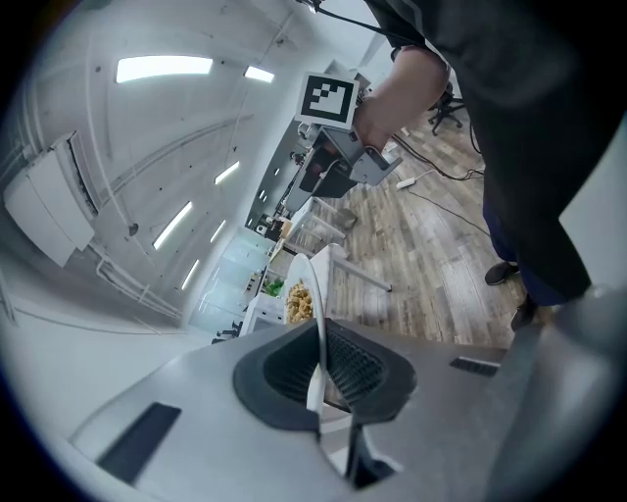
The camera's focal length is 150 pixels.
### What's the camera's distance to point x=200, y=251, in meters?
5.032 meters

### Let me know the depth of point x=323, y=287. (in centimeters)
75.7 centimeters

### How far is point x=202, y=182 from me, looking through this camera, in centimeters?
363.2 centimeters

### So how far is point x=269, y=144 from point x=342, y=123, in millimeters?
5344 millimeters

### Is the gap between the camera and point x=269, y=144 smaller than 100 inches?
nope

